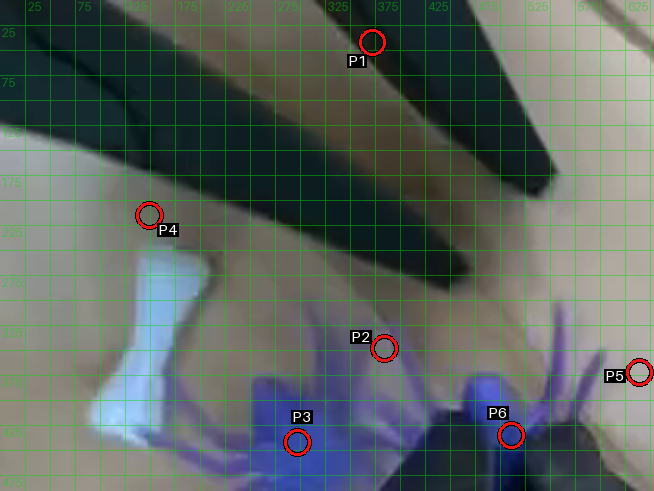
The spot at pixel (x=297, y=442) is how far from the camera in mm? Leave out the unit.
123
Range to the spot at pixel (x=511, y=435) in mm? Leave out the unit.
111
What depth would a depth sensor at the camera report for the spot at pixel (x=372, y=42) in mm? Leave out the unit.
104
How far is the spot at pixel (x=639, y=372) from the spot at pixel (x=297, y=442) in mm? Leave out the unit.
41
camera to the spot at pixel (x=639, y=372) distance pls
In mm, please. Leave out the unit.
109
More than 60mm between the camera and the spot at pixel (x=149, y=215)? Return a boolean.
true
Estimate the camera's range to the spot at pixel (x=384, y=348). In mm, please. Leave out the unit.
122
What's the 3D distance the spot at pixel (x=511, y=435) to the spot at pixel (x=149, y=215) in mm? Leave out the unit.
58
